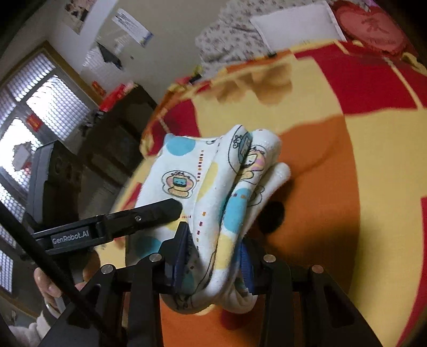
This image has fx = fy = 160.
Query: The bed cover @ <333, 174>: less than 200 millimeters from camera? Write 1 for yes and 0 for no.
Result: 1
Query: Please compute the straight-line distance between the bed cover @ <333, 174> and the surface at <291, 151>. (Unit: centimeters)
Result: That's roughly 5.5 centimeters.
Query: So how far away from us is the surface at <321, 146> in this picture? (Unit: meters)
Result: The depth is 0.138 meters.
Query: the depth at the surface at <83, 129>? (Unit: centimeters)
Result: About 115.8 centimeters.
